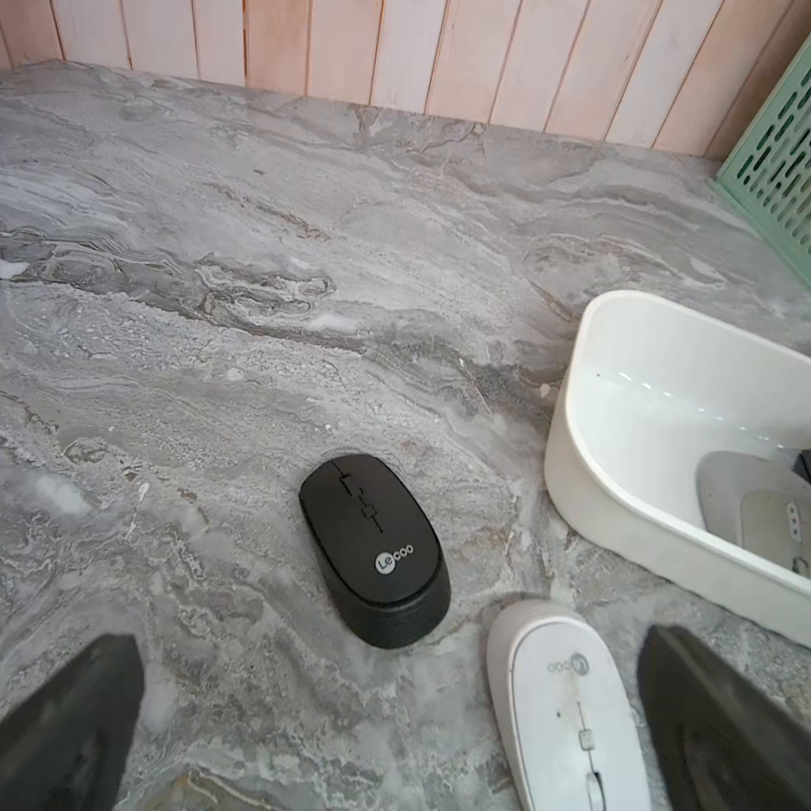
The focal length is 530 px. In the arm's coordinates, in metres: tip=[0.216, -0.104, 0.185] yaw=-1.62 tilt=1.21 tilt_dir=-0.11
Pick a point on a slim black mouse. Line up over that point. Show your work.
Slim black mouse: at (369, 525)
Spot straight below the gripper: (323, 769)
Error right in the picture: about 0.014 m
Error up in the picture: about 0.089 m
Picture right, in the arm's axes = (cos(yaw), sin(yaw)) = (cos(-1.62), sin(-1.62)) = (-0.049, -0.999)
Picture up, in the arm's axes = (-sin(yaw), cos(yaw)) = (0.999, -0.049)
Move = error right * picture right + error up * picture up = 0.014 * (-0.049, -0.999) + 0.089 * (0.999, -0.049) = (0.088, -0.018) m
New position = tip + move = (0.216, -0.104) + (0.088, -0.018) = (0.304, -0.122) m
Distance to move = sqrt(0.088^2 + (-0.018)^2) = 0.090 m
Lined up to begin with (within 0.02 m)? 0.090 >= 0.02, so no
